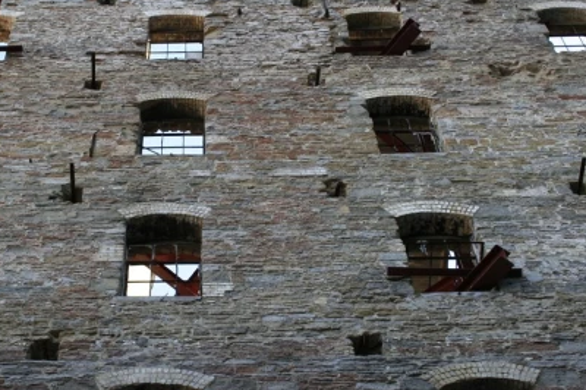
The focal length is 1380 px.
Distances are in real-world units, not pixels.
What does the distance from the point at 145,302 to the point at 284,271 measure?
157 cm

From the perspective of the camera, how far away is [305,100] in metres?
18.8

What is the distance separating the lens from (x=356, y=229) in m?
15.6

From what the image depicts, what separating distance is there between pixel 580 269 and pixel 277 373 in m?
3.81

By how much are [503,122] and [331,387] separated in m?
6.47

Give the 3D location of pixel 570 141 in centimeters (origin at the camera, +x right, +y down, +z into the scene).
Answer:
(353, -68, 1778)

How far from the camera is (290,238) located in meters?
15.4

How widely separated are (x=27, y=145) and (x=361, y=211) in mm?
4516

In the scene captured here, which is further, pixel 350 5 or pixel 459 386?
pixel 350 5

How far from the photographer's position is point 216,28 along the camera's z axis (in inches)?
841

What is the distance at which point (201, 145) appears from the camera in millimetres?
18261

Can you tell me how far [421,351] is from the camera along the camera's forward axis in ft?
44.4

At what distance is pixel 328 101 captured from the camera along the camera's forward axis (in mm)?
18800

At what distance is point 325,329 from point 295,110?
17.6ft

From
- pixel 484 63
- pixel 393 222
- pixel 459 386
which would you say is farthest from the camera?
pixel 484 63

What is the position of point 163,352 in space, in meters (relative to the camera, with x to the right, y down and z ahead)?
(-1.27, 1.55, 13.45)

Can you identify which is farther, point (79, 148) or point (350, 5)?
point (350, 5)

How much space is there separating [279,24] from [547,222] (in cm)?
712

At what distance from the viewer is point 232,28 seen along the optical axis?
21354mm

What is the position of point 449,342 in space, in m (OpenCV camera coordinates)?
(1.54, 1.45, 13.69)

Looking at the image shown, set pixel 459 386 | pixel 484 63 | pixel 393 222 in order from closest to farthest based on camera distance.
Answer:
pixel 459 386 < pixel 393 222 < pixel 484 63

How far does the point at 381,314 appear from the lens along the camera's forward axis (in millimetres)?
14099
